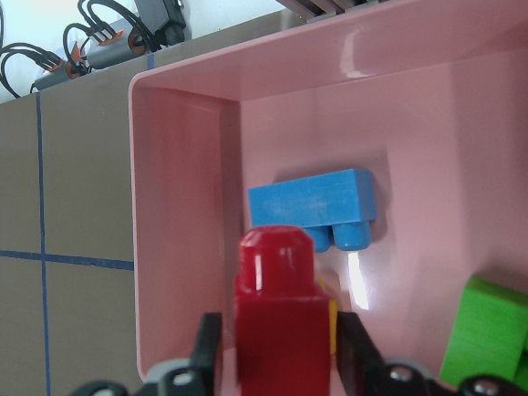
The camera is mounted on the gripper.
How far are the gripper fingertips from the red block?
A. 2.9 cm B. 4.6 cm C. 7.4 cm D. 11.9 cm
A. 2.9 cm

